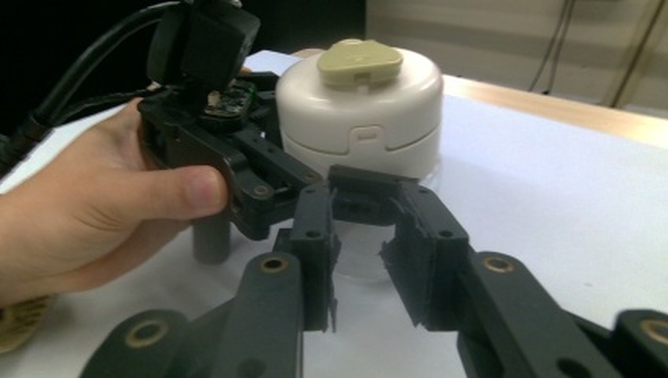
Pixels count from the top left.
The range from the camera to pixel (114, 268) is 168 mm.
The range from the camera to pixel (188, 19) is 137 mm.
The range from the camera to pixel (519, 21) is 1201 mm.
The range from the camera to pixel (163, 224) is 168 mm.
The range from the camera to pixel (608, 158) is 272 mm.
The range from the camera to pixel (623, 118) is 357 mm.
